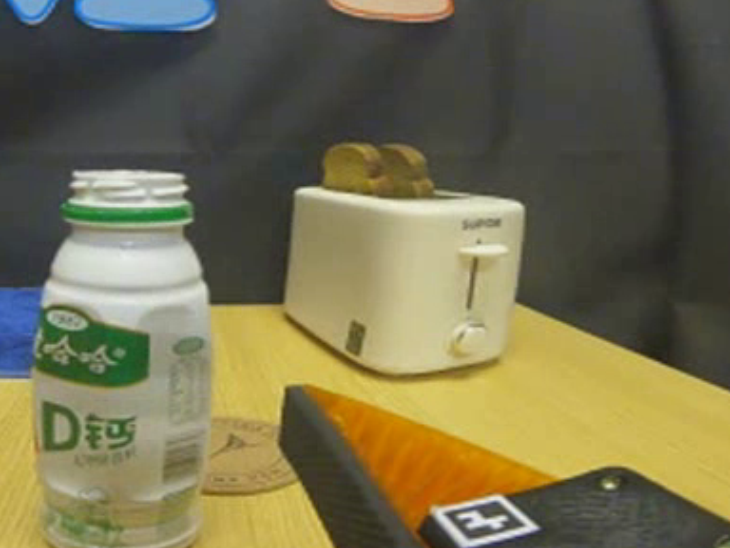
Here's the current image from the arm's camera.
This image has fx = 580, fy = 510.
How far back from the lens is point (x=307, y=339)?
A) 52.9 cm
B) 13.4 cm
C) 105.2 cm
D) 26.6 cm
A
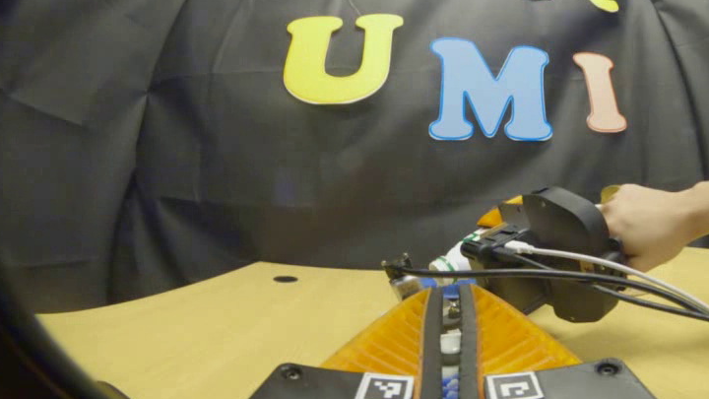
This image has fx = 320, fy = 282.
How far back from the lens is point (x=616, y=102)?
A) 69.4 cm
B) 208.4 cm
C) 120.3 cm
A
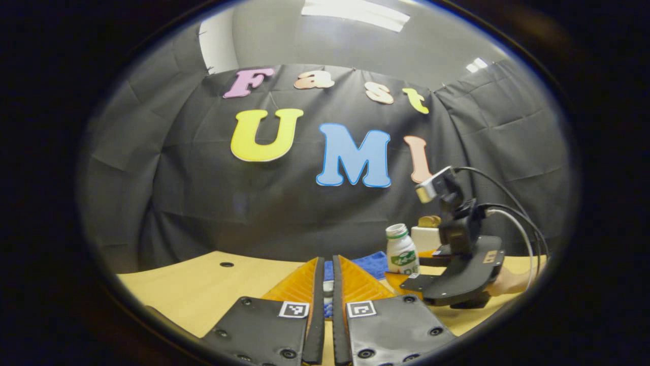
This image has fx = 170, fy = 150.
How far back from the lens is point (x=362, y=300)?
A) 1.5 cm
B) 14.6 cm
C) 6.9 cm
D) 3.2 cm
C
